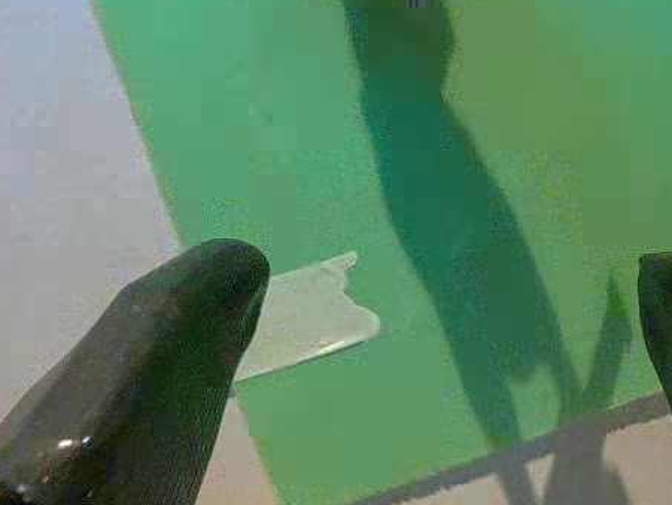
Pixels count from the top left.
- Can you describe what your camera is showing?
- A flat green sheet lies on a pale surface with a torn strip of whitish tape across its left edge, a shadow falling over it, and dark gripper fingers at the sides of the view.
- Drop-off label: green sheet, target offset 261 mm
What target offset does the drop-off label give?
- The label gives a target offset of 261 mm.
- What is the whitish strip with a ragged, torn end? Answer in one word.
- Tape
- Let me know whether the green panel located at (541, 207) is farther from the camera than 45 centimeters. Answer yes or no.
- no
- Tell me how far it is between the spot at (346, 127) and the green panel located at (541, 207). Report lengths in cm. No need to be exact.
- 10 centimeters
